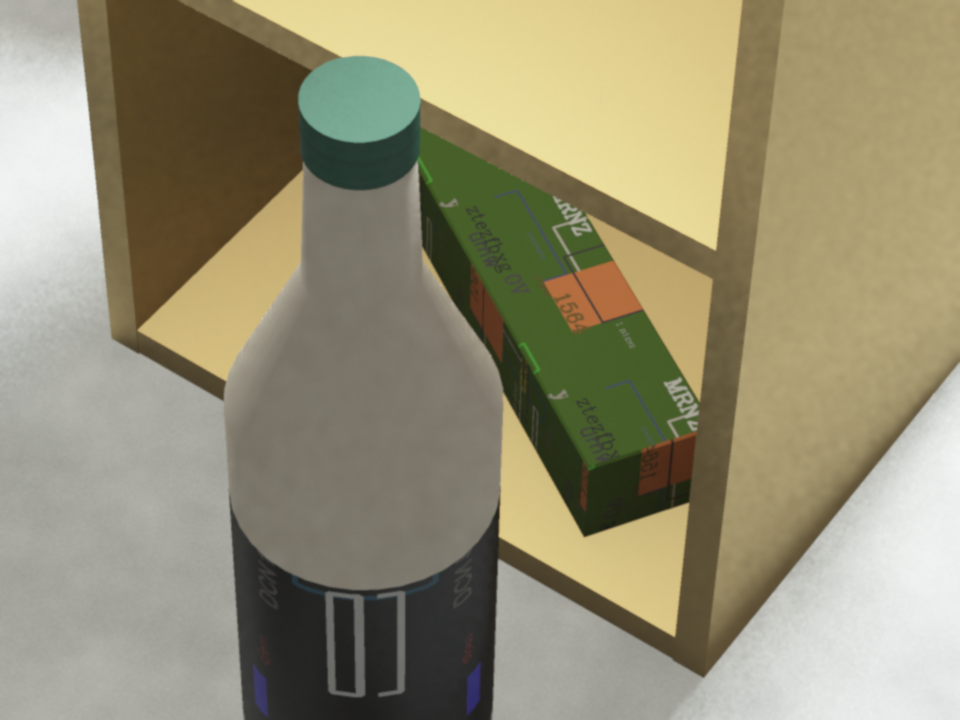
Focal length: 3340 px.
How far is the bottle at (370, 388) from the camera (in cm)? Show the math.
Physical size ≈ 7.5 cm
Edges: (225, 388), (502, 388)
Size in pixels = 502 − 225 = 277 px
Depth = focal length × physical size ÷ size in pixels = 3340 × 7.5 ÷ 277 = 90.4 cm
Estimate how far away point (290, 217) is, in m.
1.186
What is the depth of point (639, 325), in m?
1.106
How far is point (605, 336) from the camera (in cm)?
110.3
